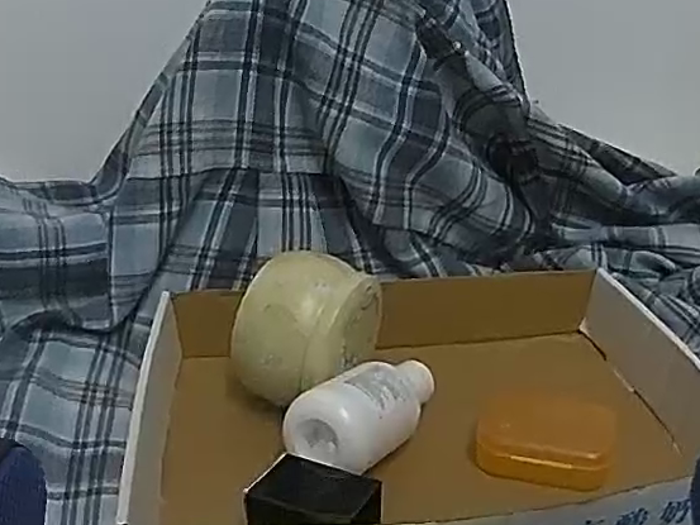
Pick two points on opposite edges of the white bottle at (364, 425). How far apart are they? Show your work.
Actual span ≈ 3.7 cm
Edges: (340, 375), (380, 458)
Apparent span = sqrt((380 - 340)^2 + (458 - 375)^2) = 92 px
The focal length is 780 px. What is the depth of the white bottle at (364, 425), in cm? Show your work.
Distance = focal length * actual span / apparent span = 780 * 3.7 / 92 = 31.4 cm
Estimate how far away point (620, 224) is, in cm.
49.1
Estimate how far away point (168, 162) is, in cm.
39.3
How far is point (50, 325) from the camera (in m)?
0.38
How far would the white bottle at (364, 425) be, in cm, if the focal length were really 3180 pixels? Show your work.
Distance = focal length * actual span / apparent span = 3180 * 3.7 / 92 = 127.9 cm
